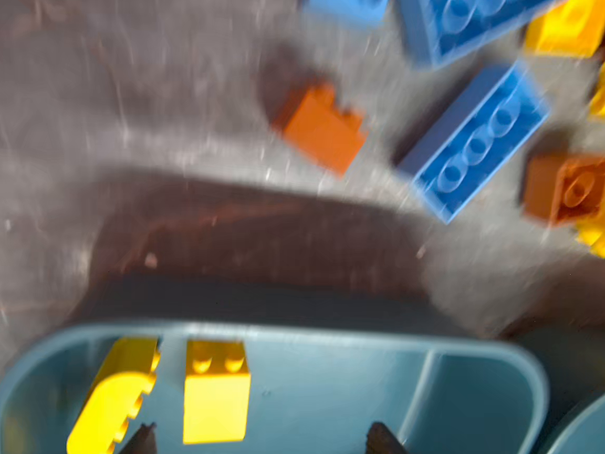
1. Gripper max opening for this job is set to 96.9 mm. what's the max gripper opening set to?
The max gripper opening is set to 96.9 mm.
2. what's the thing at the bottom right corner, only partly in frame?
Edge of a blue-teal container
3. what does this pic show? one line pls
A wrist or gripper camera view of loose toy bricks on a mottled surface next to a teal tub holding yellow bricks.
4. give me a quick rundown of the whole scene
Toy building bricks in blue, orange and yellow lie loose on a mottled grey-brown surface. Below them is a blue-teal tub with two yellow bricks inside, and part of another container shows at the lower right. Dark gripper tips poke in at the bottom edge.
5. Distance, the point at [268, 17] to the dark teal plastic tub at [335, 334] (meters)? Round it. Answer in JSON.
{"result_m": 0.13}
